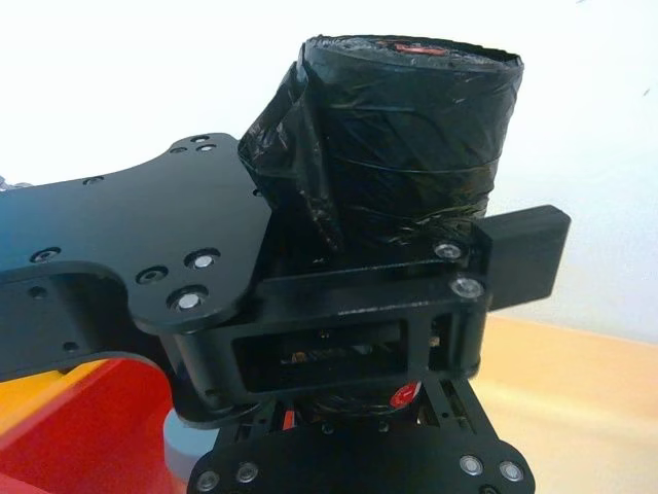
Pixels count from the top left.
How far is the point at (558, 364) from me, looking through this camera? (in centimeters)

About 37.1 centimeters from the camera.

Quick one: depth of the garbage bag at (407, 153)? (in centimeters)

Approximately 7.8 centimeters.

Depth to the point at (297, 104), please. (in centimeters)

The point at (297, 104) sits about 7.8 centimeters away.

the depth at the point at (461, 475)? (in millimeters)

Its depth is about 96 millimeters.

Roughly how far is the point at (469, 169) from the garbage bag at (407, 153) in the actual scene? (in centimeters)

Estimated: 1.4 centimeters.

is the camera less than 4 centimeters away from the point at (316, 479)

No.

